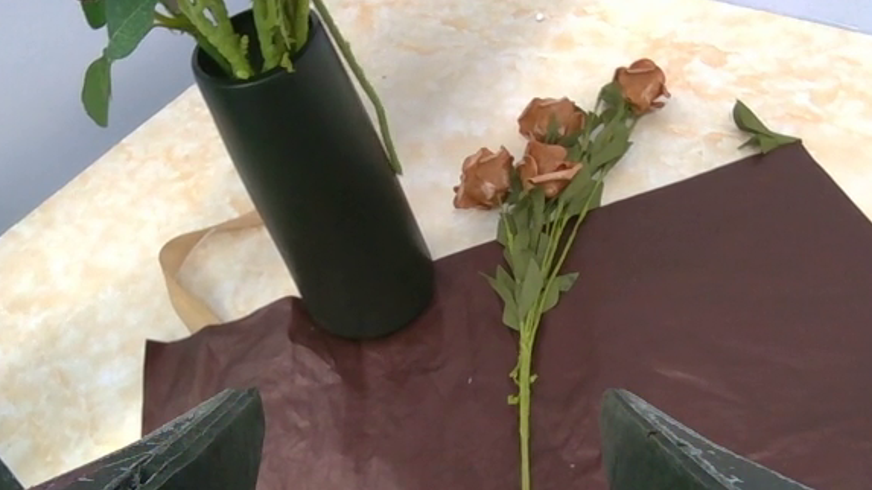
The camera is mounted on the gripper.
<question>Swinging the camera left or right would put the black vase closer to the centre of view. Which is it?</question>
<answer>left</answer>
<question>Would the black vase have to move leftward in the picture to reach its centre?</question>
<answer>no</answer>
